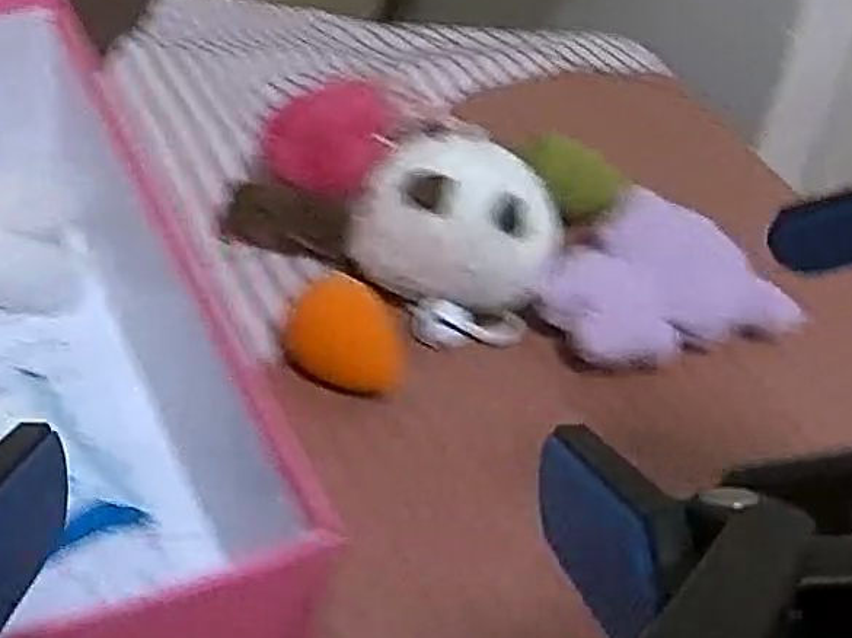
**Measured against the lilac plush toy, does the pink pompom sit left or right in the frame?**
left

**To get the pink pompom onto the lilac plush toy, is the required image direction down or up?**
down

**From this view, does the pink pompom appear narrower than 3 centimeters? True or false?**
false

